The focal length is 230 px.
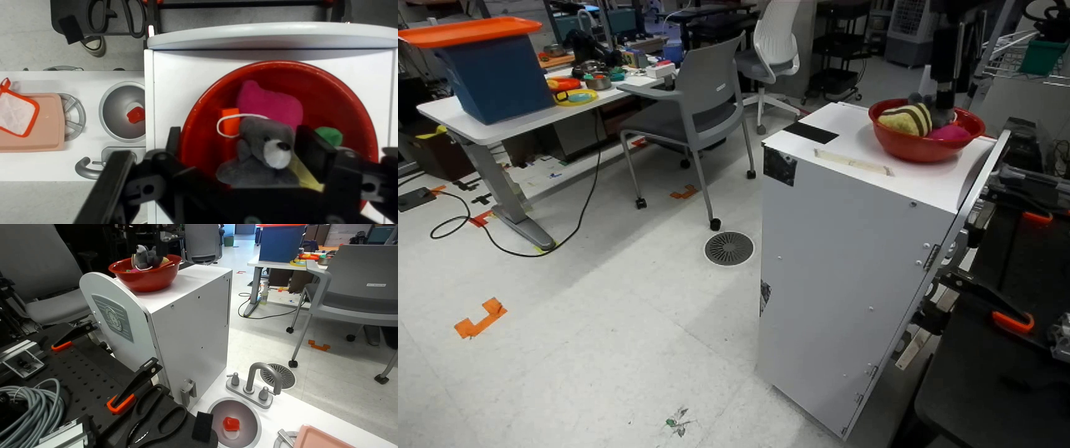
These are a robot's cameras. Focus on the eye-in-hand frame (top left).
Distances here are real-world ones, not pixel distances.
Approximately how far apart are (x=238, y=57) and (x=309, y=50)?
0.237 ft

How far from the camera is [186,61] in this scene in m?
0.230

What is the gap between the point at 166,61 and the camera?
229 mm

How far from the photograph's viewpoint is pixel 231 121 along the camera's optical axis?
190 mm

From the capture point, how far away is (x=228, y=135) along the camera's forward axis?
19.0cm

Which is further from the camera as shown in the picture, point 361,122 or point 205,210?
point 361,122

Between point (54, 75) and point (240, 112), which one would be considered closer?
point (240, 112)

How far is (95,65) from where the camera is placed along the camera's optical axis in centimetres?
103.3

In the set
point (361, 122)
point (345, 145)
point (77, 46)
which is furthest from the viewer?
point (77, 46)

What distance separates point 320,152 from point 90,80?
1.968 ft

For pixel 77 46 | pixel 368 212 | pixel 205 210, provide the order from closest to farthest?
pixel 205 210
pixel 368 212
pixel 77 46

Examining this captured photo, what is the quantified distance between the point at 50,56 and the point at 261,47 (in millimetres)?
1109

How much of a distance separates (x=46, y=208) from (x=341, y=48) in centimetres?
134.2

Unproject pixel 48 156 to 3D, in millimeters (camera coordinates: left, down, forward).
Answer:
(405, 121, 614)

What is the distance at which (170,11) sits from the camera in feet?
1.138

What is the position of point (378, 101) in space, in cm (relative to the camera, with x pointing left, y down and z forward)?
(-18.1, -1.0, 22.9)

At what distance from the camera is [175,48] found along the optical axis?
226 millimetres

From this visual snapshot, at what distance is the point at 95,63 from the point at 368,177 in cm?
110.1

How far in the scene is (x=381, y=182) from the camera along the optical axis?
11.2cm

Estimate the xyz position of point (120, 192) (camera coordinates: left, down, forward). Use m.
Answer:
(0.031, 0.032, 0.092)

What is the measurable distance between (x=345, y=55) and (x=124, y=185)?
239 millimetres

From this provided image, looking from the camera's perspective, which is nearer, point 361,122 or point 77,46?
point 361,122

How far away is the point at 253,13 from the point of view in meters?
0.347
